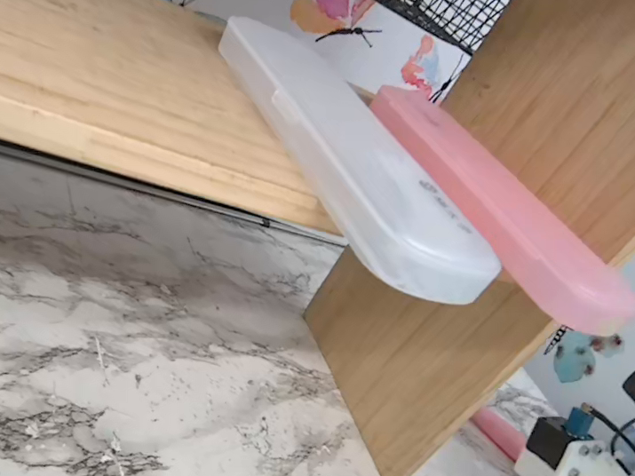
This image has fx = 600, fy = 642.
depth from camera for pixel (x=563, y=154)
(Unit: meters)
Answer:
Somewhere near 0.443 m.
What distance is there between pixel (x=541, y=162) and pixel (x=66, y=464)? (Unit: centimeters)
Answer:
It comes to 37.0 cm.
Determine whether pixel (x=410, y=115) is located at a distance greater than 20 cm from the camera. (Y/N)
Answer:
Y
